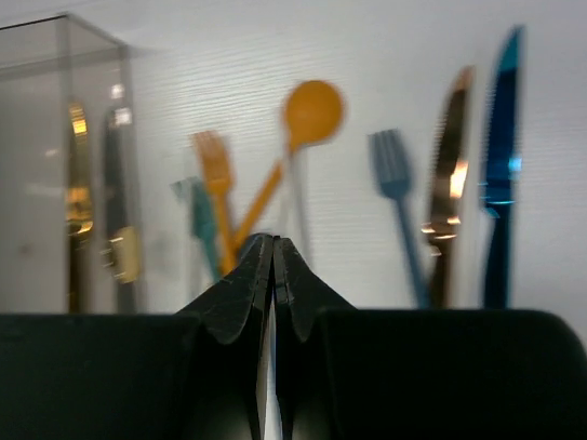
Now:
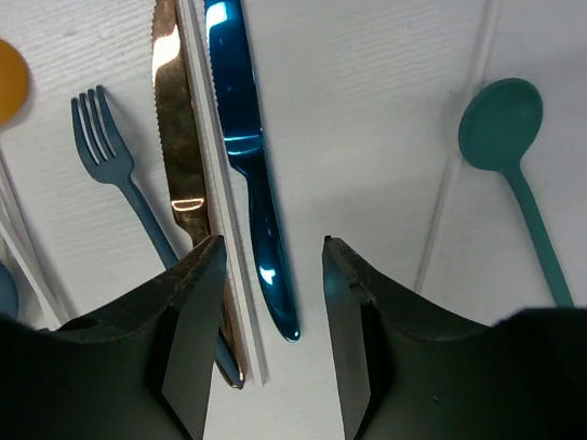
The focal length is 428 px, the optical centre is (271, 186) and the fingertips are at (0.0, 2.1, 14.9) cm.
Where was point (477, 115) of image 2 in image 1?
out of view
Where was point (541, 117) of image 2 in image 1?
out of view
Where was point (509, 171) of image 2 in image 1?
out of view
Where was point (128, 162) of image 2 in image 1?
[403, 187]
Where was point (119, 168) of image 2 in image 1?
[395, 189]
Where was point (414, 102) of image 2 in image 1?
out of view
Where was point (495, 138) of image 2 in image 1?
out of view
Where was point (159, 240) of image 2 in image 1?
[405, 252]
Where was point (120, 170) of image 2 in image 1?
[396, 191]
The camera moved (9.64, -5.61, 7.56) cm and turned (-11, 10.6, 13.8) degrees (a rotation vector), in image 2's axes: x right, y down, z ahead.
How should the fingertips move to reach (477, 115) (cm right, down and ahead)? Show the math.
Same point in image 1: out of view, so can't triangulate
Estimated depth ~ 18.7 cm
Right of the camera = (x - centre x) * depth / focal length = (477 - 271) * 18.7 / 428 = 9.0 cm
Down from the camera = (y - centre y) * depth / focal length = (115 - 186) * 18.7 / 428 = -3.1 cm
Offset = (right, down, depth) - fingertips = (9.0, -3.1, 18.7) - (0.0, 2.1, 14.9) = (9.0, -5.2, 3.8) cm
Is that point where the fingertips would close? no
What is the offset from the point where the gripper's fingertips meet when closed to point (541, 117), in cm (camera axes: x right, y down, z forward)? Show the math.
Same point in image 1: out of view, so can't triangulate
Estimated depth ~ 19.1 cm
Right of the camera ~ 12.2 cm
Down from the camera ~ -3.1 cm
Offset = (right, down, depth) - fingertips = (12.2, -3.1, 19.1) - (0.0, 2.1, 14.9) = (12.2, -5.2, 4.2) cm
Is that point where the fingertips would close? no
